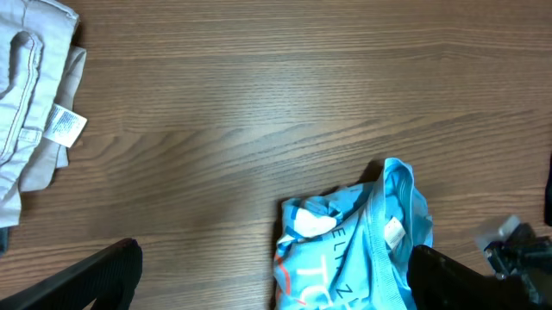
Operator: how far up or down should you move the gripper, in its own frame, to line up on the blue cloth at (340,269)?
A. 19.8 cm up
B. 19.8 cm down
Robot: B
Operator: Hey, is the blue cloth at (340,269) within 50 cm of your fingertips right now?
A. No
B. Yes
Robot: B
